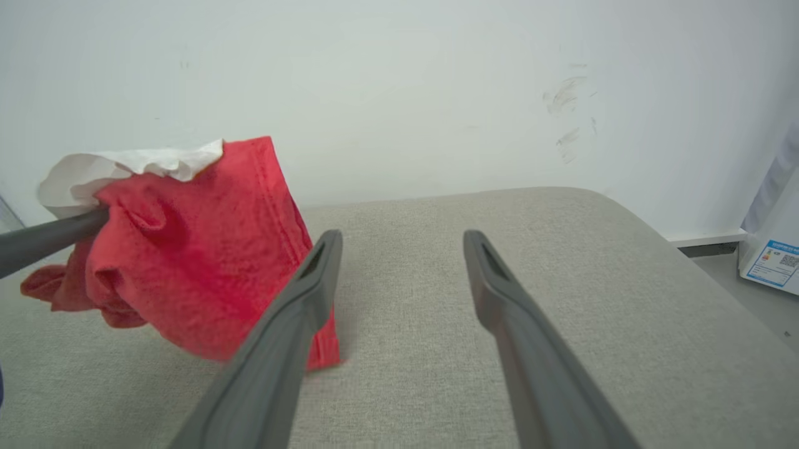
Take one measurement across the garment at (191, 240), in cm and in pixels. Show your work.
Physical size ≈ 16.1 cm
Endpoints: (120, 327), (271, 144)
Size in pixels = sqrt((271 - 120)^2 + (327 - 144)^2) = 237 px
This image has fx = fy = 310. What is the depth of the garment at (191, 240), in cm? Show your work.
Distance from the camera = focal length * physical size / size in pixels = 310 * 16.1 / 237 = 21.1 cm
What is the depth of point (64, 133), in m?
0.64
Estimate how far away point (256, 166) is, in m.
0.21
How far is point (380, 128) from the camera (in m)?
0.63
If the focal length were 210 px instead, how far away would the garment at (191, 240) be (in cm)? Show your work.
Distance from the camera = focal length * physical size / size in pixels = 210 * 16.1 / 237 = 14.3 cm
